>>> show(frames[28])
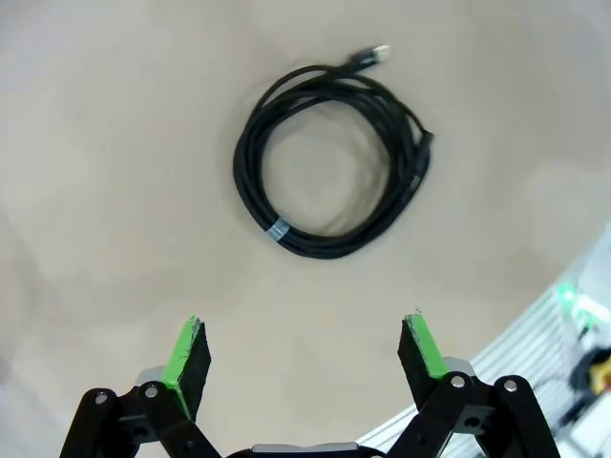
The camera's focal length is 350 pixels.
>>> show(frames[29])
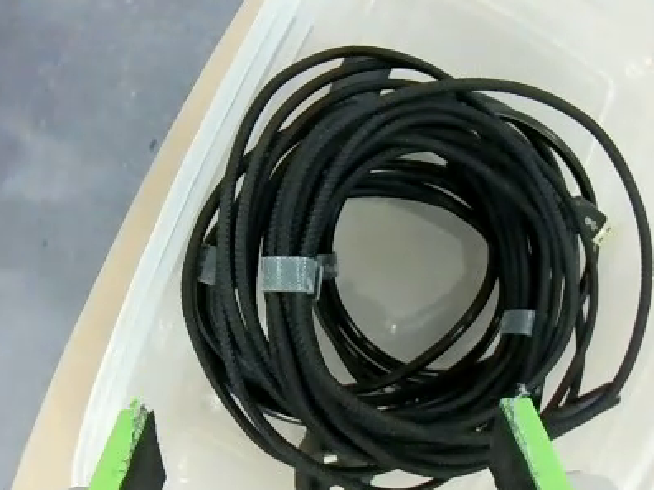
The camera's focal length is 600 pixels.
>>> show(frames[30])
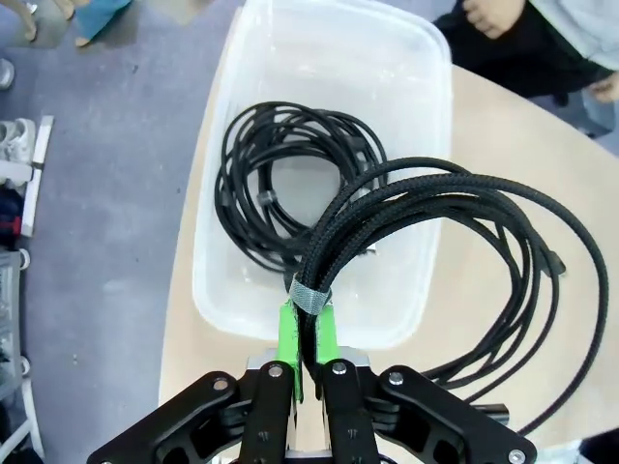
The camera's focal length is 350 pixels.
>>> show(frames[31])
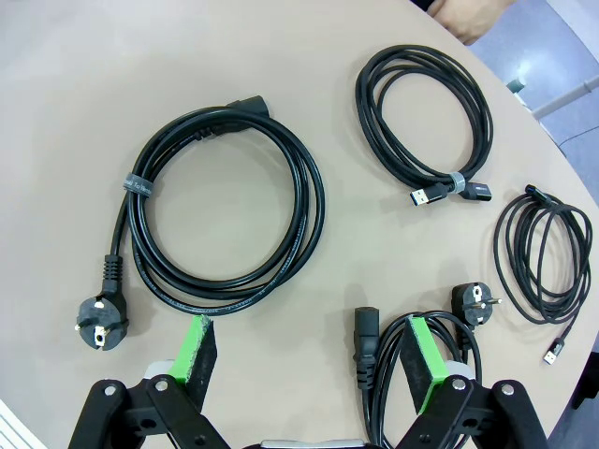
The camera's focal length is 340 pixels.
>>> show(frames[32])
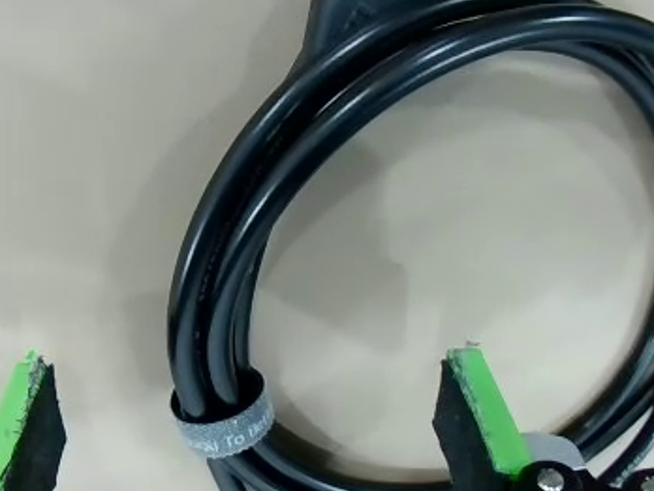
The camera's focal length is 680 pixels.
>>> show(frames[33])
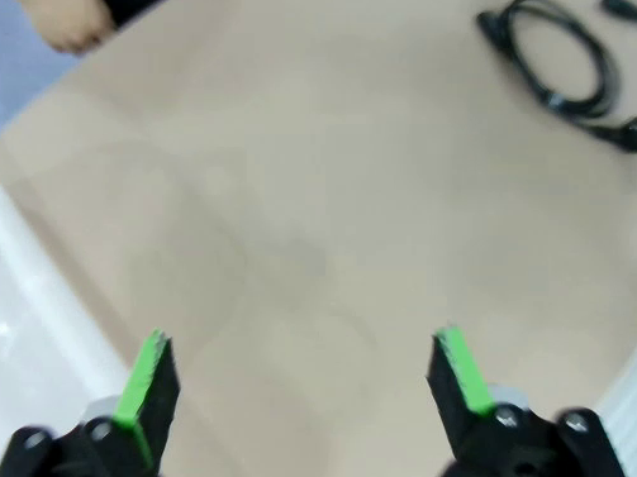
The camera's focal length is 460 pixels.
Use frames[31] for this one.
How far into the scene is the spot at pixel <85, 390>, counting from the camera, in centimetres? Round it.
22

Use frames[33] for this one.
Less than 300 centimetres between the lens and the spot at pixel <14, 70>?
yep

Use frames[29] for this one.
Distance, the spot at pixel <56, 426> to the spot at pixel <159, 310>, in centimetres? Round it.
16

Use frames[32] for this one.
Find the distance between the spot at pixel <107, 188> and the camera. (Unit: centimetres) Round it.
14

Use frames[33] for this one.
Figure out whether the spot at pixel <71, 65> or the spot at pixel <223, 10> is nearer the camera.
spot at pixel <223, 10>

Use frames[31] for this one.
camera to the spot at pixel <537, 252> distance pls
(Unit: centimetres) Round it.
30

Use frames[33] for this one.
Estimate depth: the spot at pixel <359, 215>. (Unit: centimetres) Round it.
38

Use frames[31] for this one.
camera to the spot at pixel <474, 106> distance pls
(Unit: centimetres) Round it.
30

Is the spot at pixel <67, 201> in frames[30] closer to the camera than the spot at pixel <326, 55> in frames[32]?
nope

